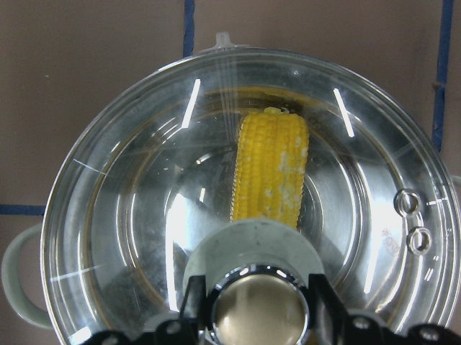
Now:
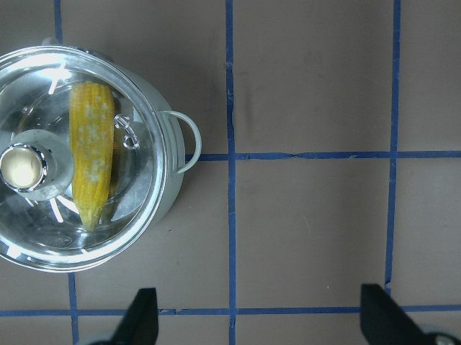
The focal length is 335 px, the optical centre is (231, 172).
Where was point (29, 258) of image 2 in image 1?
out of view
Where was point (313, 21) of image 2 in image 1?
out of view
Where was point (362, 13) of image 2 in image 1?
out of view
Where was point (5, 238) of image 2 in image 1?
out of view
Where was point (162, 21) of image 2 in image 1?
[348, 17]
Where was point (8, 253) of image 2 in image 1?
out of view
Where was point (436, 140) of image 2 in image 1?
out of view
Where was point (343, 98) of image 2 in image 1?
out of view
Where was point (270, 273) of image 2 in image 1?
out of view
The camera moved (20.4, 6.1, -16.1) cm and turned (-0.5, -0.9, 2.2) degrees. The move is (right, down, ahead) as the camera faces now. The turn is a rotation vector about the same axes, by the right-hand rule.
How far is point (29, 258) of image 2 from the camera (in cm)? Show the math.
Match in image 1: out of view, so can't triangulate
Depth by eye ≈ 37.1 cm
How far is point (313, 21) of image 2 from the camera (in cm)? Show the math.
Match in image 1: out of view, so can't triangulate
Depth by eye ≈ 46.7 cm
